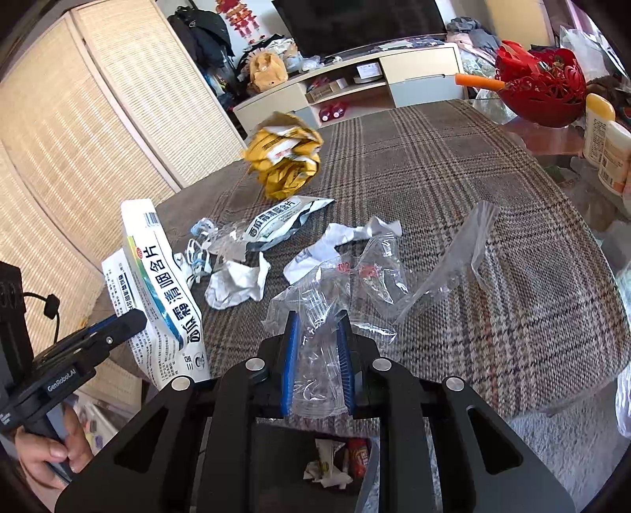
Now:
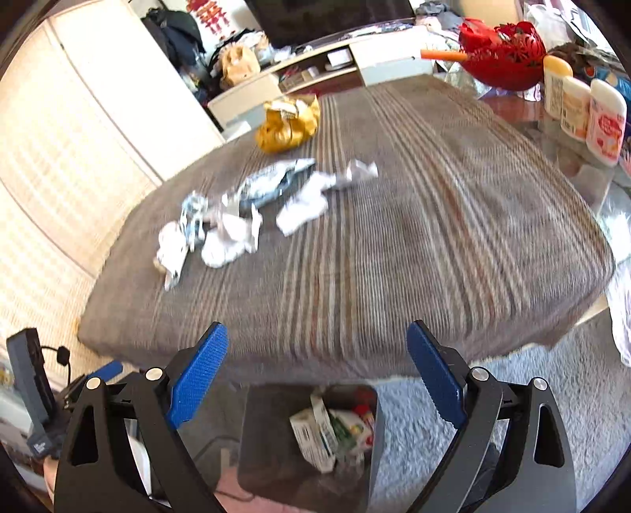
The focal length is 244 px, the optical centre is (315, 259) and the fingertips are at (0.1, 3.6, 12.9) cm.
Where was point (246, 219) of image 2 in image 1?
[252, 267]
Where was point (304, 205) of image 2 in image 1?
[316, 261]
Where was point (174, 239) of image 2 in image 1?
[180, 271]
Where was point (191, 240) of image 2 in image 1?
[197, 272]
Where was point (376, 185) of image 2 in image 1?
[397, 246]
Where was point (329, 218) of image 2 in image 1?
[341, 281]
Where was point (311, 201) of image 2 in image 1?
[324, 257]
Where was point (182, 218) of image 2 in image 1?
[190, 245]
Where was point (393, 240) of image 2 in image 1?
[407, 317]
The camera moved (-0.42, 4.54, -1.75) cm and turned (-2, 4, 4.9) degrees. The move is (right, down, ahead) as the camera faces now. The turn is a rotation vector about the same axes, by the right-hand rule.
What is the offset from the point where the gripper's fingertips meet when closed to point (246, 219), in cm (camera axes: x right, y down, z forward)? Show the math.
Match in image 1: (252, 267)
Lens distortion: small
Without the rotation = (252, 267) rotated by (2, -4, -4.9) degrees = (234, 265)
Disparity in y = 265 − 219 = 46 px
Pixels from centre = 265 − 259 = 6 px
Depth = (focal length × move down − pixels from centre × move ahead) ÷ disparity = (244 × 4.54 − 6 × (-1.75)) ÷ 46 = (1107.76 − (-10.5)) ÷ 46 = 1118.26 ÷ 46 = 24.3 cm
Right of the camera ≈ -7.1 cm
Down from the camera ≈ -4.2 cm
From the fingertips = (right, down, depth) − fingertips = (-7.1, -4.2, 24.3) − (0.1, 3.6, 12.9) = (-7.2, -7.8, 11.4) cm
Is that point where the fingertips would close? no
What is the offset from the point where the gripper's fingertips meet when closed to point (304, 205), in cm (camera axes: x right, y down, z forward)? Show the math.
Match in image 1: (316, 261)
Lens distortion: small
Without the rotation = (316, 261) rotated by (2, -4, -4.9) degrees = (299, 253)
Disparity in y = 253 − 205 = 48 px
Pixels from centre = 253 − 259 = -6 px
Depth = (focal length × move down − pixels from centre × move ahead) ÷ disparity = (244 × 4.54 − (-6) × (-1.75)) ÷ 48 = (1107.76 − 10.5) ÷ 48 = 1097.26 ÷ 48 = 22.9 cm
Right of the camera = (x − centre x) × depth ÷ focal length = (304 − 315) × 22.9 ÷ 244 = -1.0 cm
Down from the camera = (y − centre y) × depth ÷ focal length = (205 − 259) × 22.9 ÷ 244 = -5.1 cm
From the fingertips = (right, down, depth) − fingertips = (-1.0, -5.1, 22.9) − (0.1, 3.6, 12.9) = (-1.1, -8.7, 10.0) cm
Is that point where the fingertips would close? no
